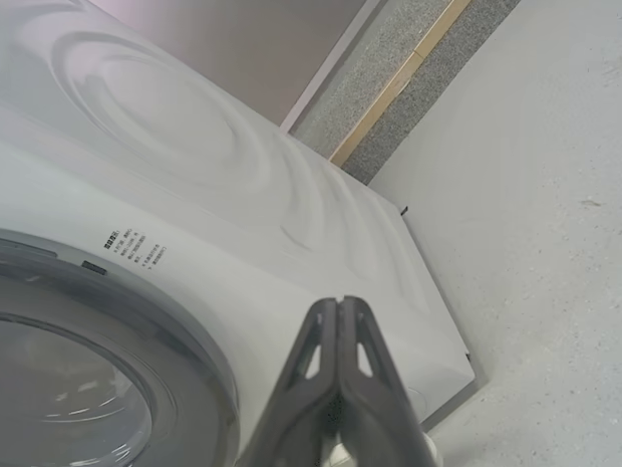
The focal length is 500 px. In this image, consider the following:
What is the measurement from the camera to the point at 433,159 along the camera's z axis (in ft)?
3.12

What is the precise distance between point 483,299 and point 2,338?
22.67 inches

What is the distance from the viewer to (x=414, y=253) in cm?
77.5

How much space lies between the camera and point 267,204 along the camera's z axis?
0.58 meters

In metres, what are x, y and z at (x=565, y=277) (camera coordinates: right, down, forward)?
(0.309, 0.054, 0.583)

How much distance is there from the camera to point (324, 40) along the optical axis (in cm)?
126.0

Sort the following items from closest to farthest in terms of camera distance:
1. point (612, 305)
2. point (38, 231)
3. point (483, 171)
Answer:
1. point (38, 231)
2. point (612, 305)
3. point (483, 171)

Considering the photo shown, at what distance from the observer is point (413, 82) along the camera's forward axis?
3.369ft

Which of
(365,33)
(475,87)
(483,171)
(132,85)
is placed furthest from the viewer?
(365,33)

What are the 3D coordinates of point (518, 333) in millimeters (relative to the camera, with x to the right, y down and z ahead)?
(258, 125, 601)

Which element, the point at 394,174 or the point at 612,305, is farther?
the point at 394,174

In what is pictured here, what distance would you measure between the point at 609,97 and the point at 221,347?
607 millimetres

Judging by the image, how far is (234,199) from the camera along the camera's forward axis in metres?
0.54

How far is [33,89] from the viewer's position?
17.89 inches

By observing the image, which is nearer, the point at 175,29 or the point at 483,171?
the point at 483,171

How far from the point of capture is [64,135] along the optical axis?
43.6 centimetres

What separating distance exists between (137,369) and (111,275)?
10.3 centimetres

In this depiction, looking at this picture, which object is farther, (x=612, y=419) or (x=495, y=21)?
(x=495, y=21)

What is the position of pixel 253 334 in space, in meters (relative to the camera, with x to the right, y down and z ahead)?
(-0.060, 0.104, 0.513)

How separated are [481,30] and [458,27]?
4.8 cm

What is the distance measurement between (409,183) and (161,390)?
64.8cm

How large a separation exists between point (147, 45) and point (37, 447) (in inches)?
21.03

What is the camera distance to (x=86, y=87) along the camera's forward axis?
517mm
